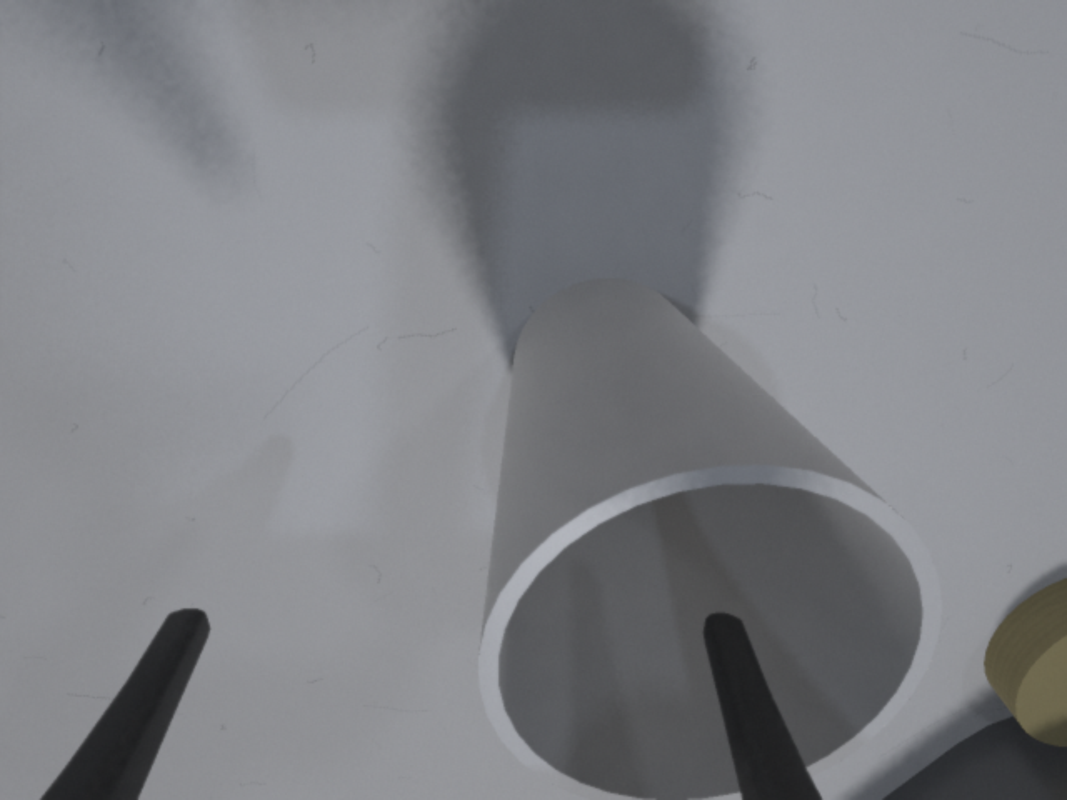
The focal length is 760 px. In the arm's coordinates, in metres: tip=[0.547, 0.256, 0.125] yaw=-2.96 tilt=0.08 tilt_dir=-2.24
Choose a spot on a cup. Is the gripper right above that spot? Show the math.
Cup: pixel (671, 562)
Where the gripper would land: (463, 368)
Offset right in the picture ~ 0.049 m
Offset up in the picture ~ -0.024 m
Picture right, in the arm's axes = (cos(yaw), sin(yaw)) = (cos(-2.96), sin(-2.96)) = (-0.984, -0.181)
Picture up, in the arm's axes = (-sin(yaw), cos(yaw)) = (0.181, -0.984)
Move = offset right * picture right + offset up * picture up = 0.049 * (-0.984, -0.181) + (-0.024) * (0.181, -0.984) = (-0.053, 0.015) m
New position = tip + move = (0.547, 0.256) + (-0.053, 0.015) = (0.494, 0.271) m
Length of the move = sqrt((-0.053)**2 + 0.015**2) = 0.055 m
Lined up (within 0.02 m)? 0.055 >= 0.02, so no
